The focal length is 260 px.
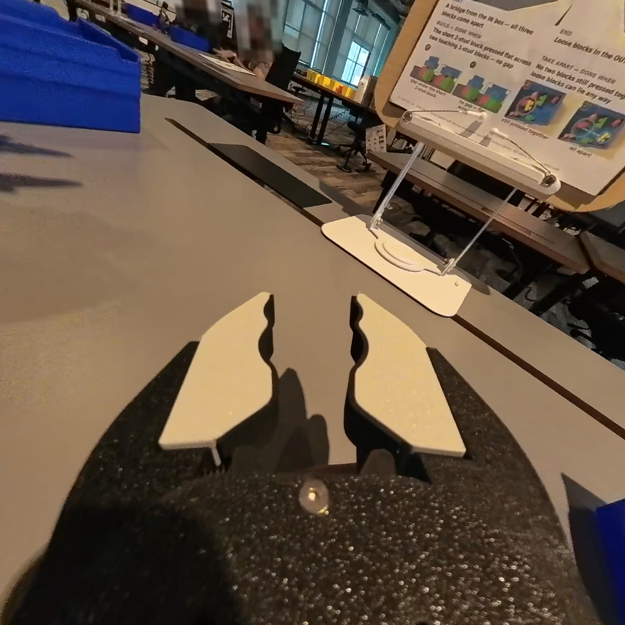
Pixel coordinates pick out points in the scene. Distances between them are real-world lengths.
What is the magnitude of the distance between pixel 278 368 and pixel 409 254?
11.94 inches

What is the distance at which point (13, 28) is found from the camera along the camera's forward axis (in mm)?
284

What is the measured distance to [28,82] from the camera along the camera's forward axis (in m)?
0.32

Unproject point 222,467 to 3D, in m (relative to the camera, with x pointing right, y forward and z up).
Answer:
(-0.023, 0.065, -0.039)

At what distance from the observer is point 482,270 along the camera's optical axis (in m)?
2.76

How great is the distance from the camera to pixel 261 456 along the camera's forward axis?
157mm

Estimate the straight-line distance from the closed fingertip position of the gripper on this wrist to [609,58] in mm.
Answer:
411

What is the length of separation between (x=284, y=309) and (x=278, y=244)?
0.12m

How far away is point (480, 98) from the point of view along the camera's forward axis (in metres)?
0.33

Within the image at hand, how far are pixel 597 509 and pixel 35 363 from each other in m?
0.40

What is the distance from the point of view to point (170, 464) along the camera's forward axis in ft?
0.18

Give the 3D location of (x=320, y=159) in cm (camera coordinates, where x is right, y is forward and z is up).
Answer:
(12.4, 391.1, 228.9)

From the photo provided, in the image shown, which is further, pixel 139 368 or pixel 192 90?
pixel 192 90

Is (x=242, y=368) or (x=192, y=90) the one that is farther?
(x=192, y=90)

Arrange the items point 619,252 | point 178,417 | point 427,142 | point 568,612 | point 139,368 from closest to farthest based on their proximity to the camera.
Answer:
point 568,612
point 178,417
point 139,368
point 427,142
point 619,252

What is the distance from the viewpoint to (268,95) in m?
2.02

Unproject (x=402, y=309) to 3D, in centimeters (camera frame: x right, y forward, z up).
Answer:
(10.9, 31.6, 0.3)

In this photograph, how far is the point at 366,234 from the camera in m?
0.43

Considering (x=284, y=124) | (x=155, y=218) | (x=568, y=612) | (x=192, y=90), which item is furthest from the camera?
(x=284, y=124)

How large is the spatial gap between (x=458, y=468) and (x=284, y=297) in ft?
0.73

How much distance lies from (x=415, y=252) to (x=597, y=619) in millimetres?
388

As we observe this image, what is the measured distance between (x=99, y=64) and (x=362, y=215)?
0.43 meters

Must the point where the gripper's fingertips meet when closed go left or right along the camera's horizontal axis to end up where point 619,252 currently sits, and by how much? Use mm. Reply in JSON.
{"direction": "right", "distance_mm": 1662}

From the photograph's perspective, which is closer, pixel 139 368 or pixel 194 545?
pixel 194 545

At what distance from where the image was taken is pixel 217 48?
2640 millimetres

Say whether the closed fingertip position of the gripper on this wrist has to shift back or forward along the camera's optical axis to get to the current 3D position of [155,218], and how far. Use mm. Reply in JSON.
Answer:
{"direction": "forward", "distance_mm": 146}

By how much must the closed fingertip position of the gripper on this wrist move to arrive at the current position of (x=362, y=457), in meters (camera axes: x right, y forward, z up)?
(0.034, 0.032, -0.107)
